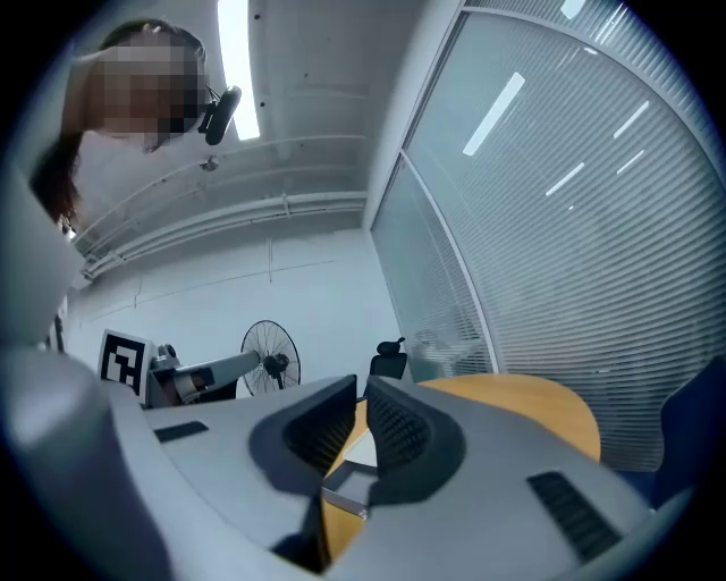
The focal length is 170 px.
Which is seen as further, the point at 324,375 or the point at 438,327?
the point at 324,375

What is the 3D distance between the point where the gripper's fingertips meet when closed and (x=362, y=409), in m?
0.874

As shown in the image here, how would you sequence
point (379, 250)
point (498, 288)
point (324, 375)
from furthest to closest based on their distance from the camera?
point (379, 250), point (324, 375), point (498, 288)

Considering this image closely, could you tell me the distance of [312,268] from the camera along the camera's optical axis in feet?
6.901

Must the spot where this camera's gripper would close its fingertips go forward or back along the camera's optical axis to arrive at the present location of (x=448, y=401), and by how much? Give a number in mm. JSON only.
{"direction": "back", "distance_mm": 37}

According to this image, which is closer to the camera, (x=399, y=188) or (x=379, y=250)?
(x=399, y=188)

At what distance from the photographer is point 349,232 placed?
2389 mm

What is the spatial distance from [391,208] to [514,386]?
1.596 metres

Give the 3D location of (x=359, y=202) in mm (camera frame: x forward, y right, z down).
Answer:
(2136, -103, -1183)

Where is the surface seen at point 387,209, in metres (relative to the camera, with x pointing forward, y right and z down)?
(1.616, 0.208, -0.820)

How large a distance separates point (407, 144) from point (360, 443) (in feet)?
5.682

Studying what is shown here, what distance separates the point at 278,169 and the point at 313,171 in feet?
1.750

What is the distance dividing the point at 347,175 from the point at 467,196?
2.271 meters

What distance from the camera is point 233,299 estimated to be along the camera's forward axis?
1.796m

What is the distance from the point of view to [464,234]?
2.735ft

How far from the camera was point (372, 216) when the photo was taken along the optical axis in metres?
1.978

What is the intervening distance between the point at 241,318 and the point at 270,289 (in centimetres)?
49.4

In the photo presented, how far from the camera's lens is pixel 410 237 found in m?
1.347

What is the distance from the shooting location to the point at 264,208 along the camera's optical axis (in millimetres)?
1766

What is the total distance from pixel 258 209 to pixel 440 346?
2.399m

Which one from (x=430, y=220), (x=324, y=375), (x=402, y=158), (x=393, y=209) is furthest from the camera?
(x=324, y=375)

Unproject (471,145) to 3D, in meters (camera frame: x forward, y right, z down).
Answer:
(0.617, 0.521, -0.723)

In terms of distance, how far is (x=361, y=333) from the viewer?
190.5 cm

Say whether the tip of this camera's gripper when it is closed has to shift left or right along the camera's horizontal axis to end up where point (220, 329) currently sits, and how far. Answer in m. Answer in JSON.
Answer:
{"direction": "left", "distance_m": 1.737}

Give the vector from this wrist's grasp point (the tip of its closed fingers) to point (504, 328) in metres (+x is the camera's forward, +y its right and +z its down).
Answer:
(0.579, 0.671, 0.129)

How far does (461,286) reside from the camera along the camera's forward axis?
929 mm
